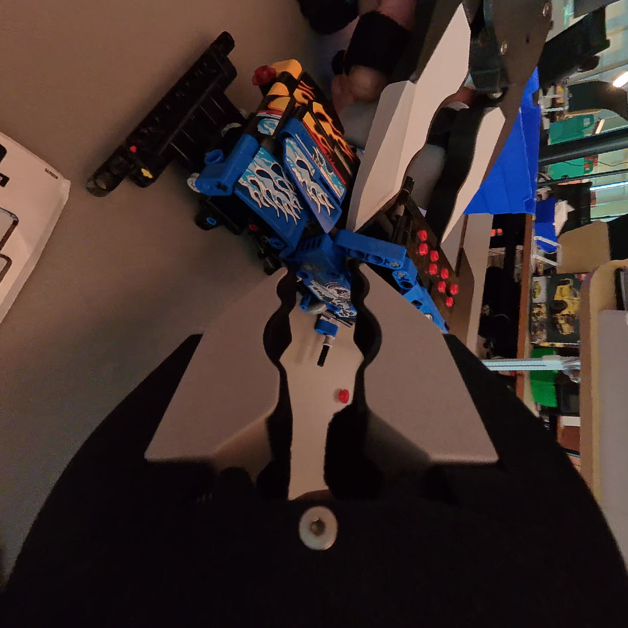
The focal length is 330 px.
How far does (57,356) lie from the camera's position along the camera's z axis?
0.120 metres

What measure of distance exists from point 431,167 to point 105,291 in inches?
7.26

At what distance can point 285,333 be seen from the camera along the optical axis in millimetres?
107

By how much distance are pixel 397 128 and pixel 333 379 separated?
6.83 inches

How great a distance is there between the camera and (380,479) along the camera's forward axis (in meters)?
0.230

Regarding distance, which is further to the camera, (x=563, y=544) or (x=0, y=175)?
(x=0, y=175)

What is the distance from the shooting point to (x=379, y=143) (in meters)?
0.138

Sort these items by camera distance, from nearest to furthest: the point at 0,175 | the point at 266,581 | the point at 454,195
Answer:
the point at 266,581, the point at 0,175, the point at 454,195

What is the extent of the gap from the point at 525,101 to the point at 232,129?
0.546m

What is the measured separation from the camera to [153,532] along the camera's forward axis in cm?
5.1

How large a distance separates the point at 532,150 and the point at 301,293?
0.470 m

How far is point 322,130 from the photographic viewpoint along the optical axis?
0.133 m

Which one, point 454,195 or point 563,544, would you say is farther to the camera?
point 454,195

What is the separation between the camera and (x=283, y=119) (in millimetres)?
122

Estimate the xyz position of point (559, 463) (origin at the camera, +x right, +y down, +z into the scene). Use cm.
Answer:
(4.6, 2.8, 6.3)

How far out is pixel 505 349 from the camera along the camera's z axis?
5.682ft

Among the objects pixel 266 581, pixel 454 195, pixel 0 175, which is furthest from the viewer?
pixel 454 195

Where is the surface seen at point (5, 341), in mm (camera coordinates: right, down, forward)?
(-98, 8, 109)

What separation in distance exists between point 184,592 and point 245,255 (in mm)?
155

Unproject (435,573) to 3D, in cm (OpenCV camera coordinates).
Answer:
(1.7, 3.5, 4.6)

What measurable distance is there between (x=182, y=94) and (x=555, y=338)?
6.474ft

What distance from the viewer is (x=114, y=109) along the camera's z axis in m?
0.130

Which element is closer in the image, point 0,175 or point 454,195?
point 0,175
